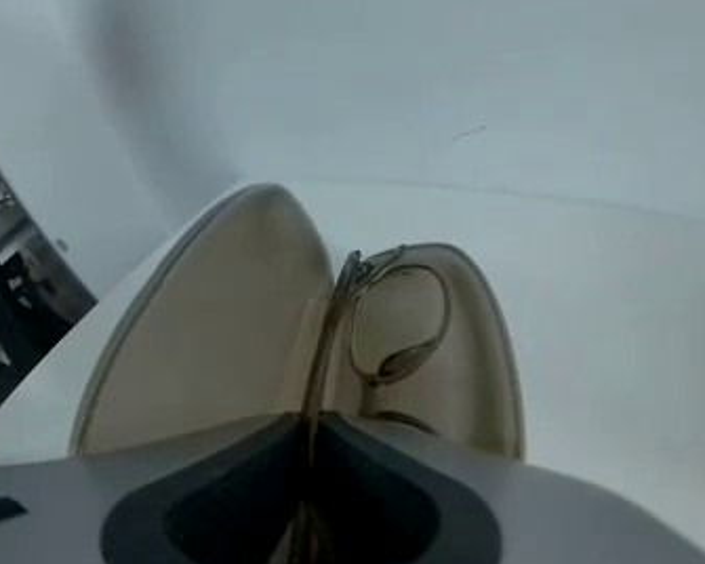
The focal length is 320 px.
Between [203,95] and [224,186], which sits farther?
[224,186]

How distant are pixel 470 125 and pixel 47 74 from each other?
0.619m

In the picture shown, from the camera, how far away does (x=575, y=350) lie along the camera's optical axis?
0.484 feet

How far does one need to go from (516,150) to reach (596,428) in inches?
7.31

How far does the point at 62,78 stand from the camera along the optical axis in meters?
0.331

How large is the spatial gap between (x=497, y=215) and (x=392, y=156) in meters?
0.102

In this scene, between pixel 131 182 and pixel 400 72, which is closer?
pixel 400 72

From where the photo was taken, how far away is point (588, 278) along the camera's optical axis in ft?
0.571

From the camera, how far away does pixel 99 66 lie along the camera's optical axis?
1.074 feet

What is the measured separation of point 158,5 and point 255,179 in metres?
0.231

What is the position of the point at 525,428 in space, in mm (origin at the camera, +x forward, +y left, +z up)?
(135, -80, -68)

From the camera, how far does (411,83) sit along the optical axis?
0.210 m

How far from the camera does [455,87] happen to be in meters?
0.199

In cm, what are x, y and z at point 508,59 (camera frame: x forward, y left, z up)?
(17.0, -10.5, 14.2)

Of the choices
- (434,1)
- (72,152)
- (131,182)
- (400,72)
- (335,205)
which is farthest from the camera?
(131,182)

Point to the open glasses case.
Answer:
(194, 337)

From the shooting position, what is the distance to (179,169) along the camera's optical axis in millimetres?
422

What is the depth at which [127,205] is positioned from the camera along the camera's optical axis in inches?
19.73
